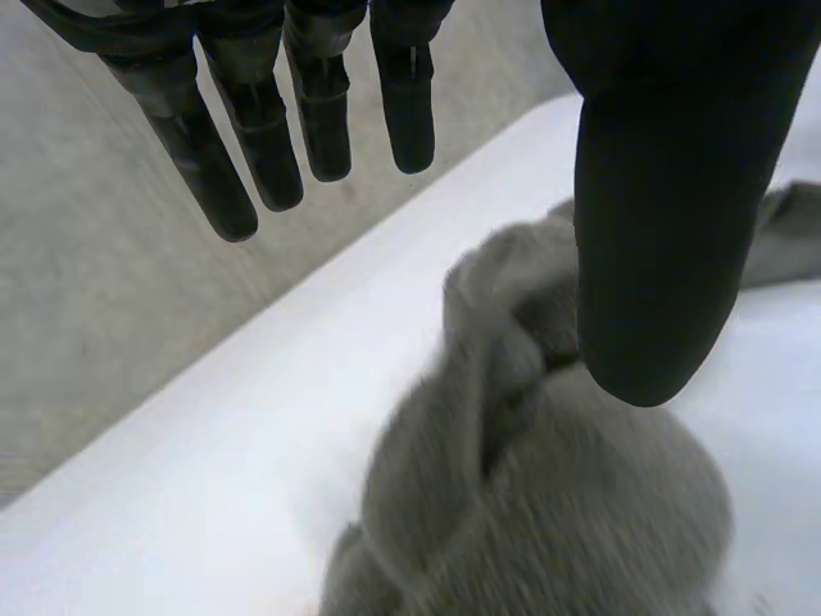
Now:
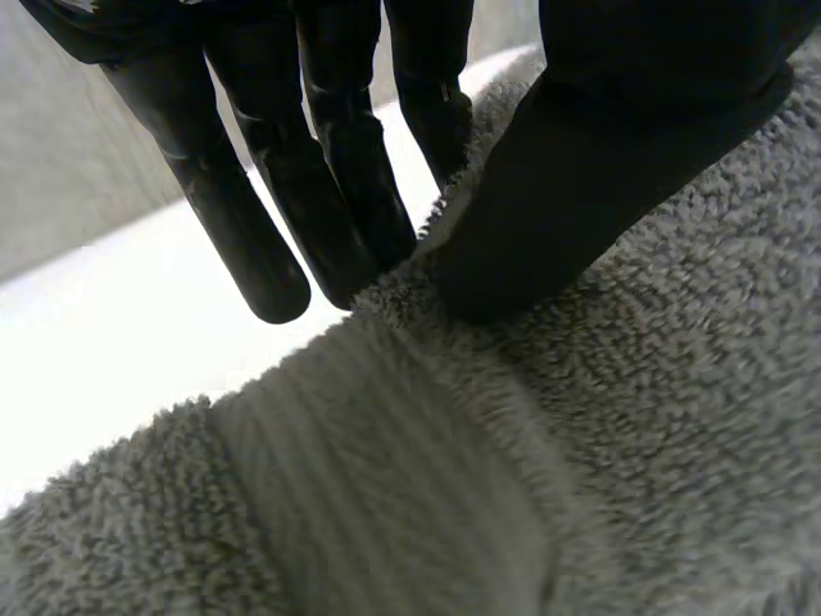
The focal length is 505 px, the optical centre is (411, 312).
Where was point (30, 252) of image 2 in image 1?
[173, 363]
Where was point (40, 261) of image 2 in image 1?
[180, 368]
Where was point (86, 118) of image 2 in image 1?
[201, 254]
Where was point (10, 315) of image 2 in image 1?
[169, 419]
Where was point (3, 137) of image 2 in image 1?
[147, 282]
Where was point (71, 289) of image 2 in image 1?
[207, 393]
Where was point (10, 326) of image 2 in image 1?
[171, 429]
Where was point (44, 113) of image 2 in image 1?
[172, 257]
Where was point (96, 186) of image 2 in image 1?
[213, 303]
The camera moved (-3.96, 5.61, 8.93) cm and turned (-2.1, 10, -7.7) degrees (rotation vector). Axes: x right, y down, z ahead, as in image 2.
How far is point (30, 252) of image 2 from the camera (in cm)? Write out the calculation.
Same point in image 1: (173, 363)
Lens distortion: small
Corrected for the turn = (173, 363) rotated by (2.1, -10, 7.7) degrees = (51, 307)
Disparity in y = 307 − 252 = 55 px
Pixels from centre = 307 − 312 = -5 px
Depth = (focal length × move down − pixels from centre × move ahead) ÷ disparity = (505 × 5.61 − (-5) × 8.93) ÷ 55 = (2833.05 − (-44.65)) ÷ 55 = 2877.7 ÷ 55 = 52.3 cm
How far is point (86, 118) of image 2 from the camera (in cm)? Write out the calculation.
Same point in image 1: (201, 254)
Lens distortion: small
Corrected for the turn = (201, 254) rotated by (2.1, -10, 7.7) degrees = (99, 192)
Disparity in y = 192 − 118 = 74 px
Pixels from centre = 192 − 312 = -120 px
Depth = (focal length × move down − pixels from centre × move ahead) ÷ disparity = (505 × 5.61 − (-120) × 8.93) ÷ 74 = (2833.05 − (-1071.6)) ÷ 74 = 3904.65 ÷ 74 = 52.8 cm
